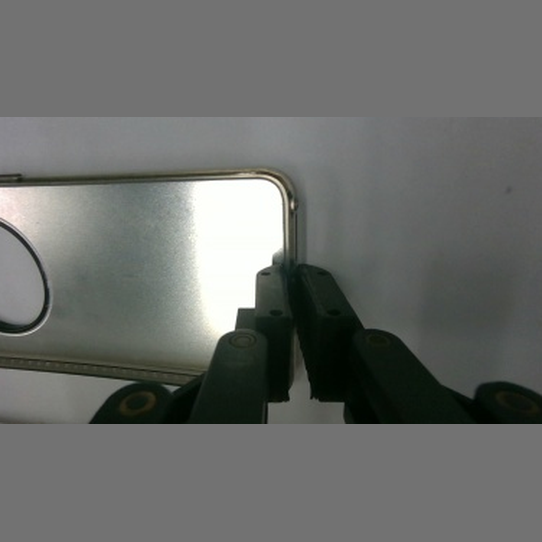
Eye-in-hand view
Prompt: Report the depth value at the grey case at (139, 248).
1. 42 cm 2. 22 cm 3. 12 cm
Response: 3

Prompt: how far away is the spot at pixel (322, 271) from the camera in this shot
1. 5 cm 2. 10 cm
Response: 2

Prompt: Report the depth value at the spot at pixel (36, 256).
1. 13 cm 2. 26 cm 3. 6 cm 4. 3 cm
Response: 1

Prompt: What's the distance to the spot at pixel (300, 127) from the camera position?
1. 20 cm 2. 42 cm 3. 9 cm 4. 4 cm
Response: 3

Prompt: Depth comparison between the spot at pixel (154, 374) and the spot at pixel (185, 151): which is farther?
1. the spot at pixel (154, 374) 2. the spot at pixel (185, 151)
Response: 1

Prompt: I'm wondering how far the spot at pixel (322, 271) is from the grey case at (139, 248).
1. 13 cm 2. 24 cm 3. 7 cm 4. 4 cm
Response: 3

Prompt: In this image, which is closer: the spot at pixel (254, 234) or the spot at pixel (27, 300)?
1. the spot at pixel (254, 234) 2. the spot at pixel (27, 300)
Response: 1

